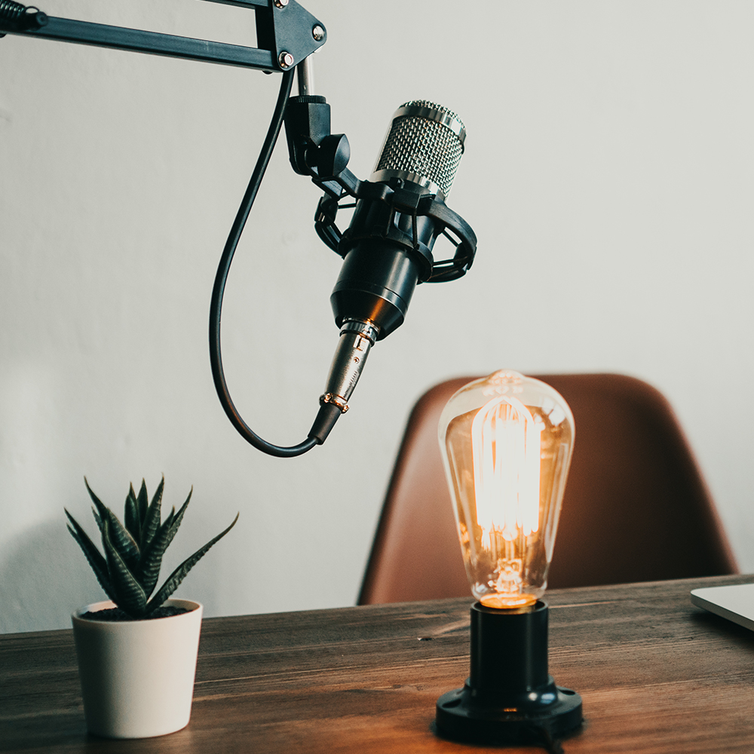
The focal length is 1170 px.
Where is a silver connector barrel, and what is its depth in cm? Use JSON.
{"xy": [348, 362], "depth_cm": 65.3}
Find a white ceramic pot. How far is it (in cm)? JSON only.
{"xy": [138, 670], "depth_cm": 60.3}
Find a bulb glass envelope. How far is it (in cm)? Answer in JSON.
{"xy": [507, 481], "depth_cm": 63.6}
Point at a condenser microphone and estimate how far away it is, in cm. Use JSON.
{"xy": [391, 241], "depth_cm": 65.9}
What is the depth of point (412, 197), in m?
0.66
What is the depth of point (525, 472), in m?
0.64
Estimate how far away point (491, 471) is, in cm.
63.6
